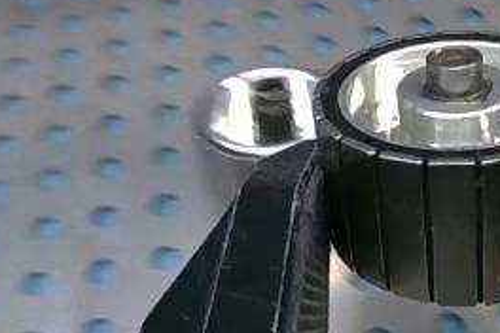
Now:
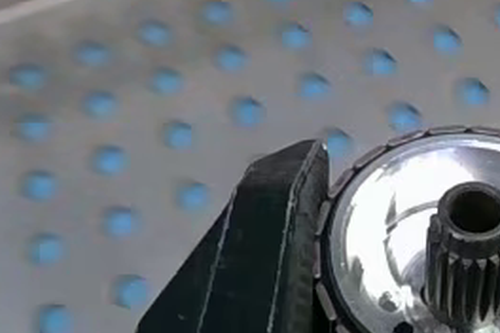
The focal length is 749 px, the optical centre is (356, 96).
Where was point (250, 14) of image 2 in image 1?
out of view
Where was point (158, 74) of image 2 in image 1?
out of view
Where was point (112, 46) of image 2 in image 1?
out of view
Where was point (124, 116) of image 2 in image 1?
out of view
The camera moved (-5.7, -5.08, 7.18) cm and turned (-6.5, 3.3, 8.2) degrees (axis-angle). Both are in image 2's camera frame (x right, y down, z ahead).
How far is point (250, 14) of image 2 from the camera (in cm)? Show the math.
Same point in image 1: out of view, so can't triangulate
Depth by eye ~ 18.1 cm
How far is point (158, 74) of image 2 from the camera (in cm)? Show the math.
Same point in image 1: out of view, so can't triangulate
Depth by eye ~ 17.3 cm
